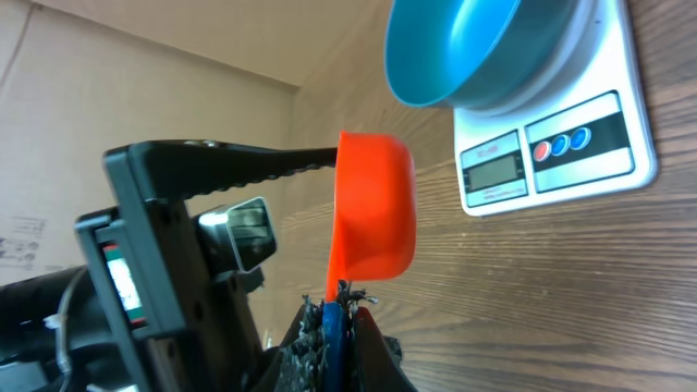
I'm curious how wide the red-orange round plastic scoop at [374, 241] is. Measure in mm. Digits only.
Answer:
27
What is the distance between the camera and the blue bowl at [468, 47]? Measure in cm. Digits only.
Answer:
32.6
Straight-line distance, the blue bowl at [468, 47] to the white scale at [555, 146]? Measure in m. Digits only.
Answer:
0.129
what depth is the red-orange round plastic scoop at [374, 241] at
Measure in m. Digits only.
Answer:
0.112
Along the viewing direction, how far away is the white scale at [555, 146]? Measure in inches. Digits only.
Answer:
10.1
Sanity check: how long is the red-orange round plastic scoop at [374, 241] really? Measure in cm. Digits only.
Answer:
4.9
